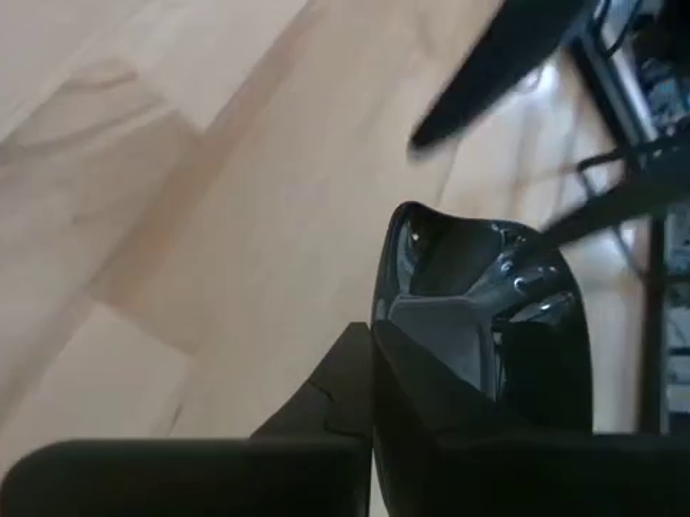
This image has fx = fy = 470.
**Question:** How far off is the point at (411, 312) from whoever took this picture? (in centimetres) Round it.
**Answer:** Approximately 12 centimetres.

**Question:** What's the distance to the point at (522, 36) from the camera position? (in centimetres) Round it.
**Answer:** 11 centimetres from the camera.

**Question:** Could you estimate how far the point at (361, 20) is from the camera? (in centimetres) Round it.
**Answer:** Somewhere near 28 centimetres.

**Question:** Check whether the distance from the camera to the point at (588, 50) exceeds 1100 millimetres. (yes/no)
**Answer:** no

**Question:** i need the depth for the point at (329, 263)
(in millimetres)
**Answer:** Approximately 229 millimetres.

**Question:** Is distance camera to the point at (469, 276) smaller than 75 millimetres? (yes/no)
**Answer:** no

